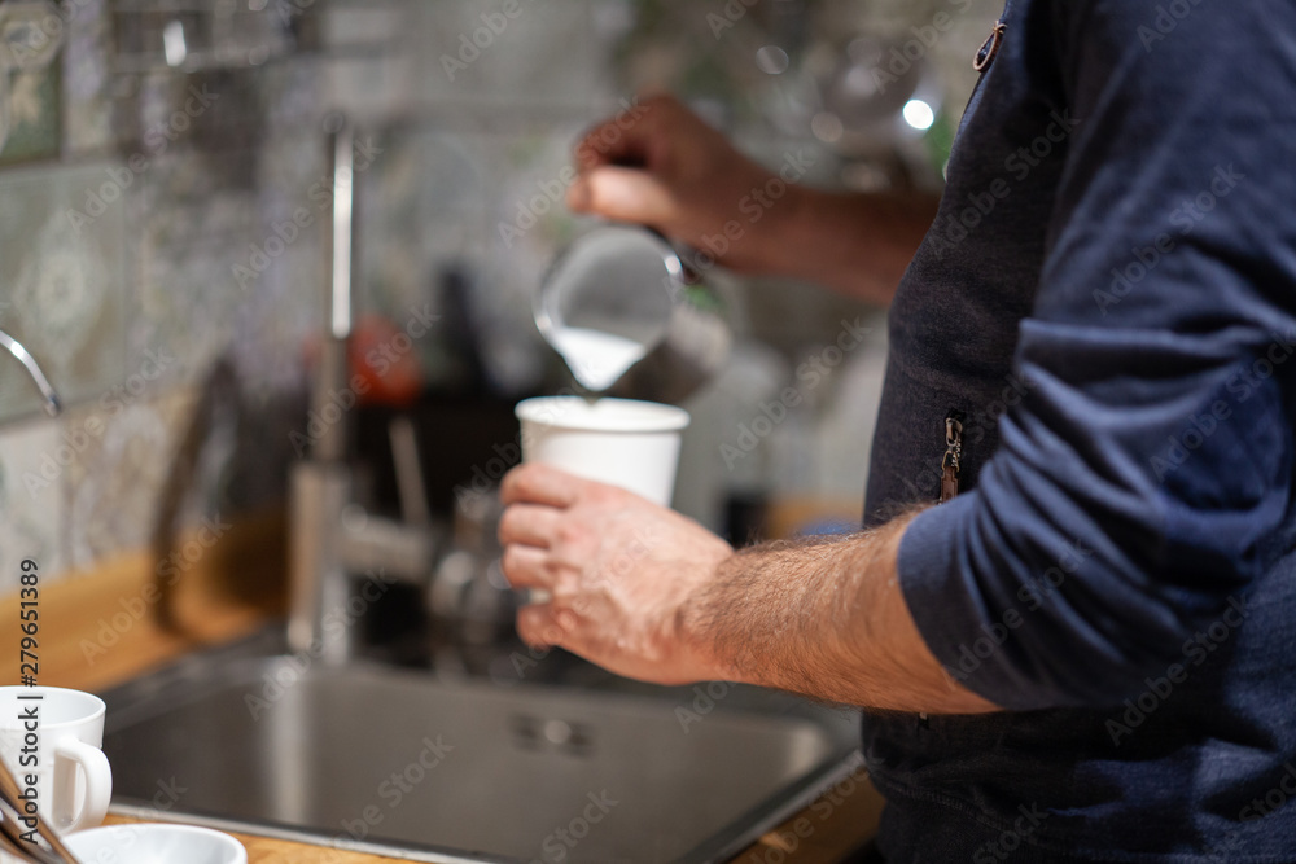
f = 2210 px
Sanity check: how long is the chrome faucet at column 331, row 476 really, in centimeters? Estimated 38.0 cm.
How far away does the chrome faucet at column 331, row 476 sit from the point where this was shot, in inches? Approximately 61.1 in.
